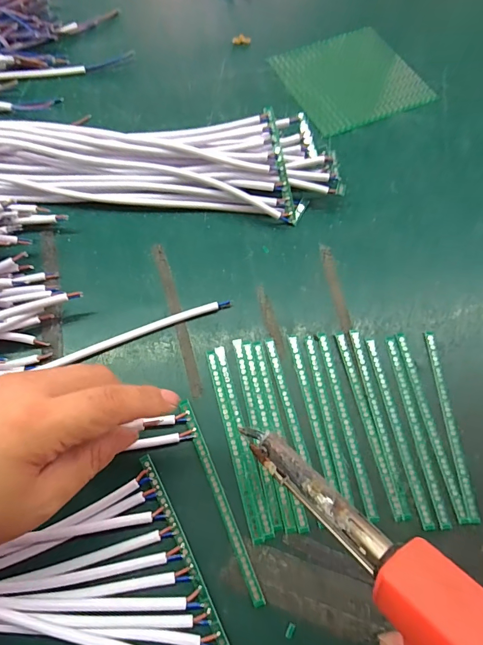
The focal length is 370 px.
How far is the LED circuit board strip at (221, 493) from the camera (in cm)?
25.3
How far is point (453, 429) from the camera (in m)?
0.269
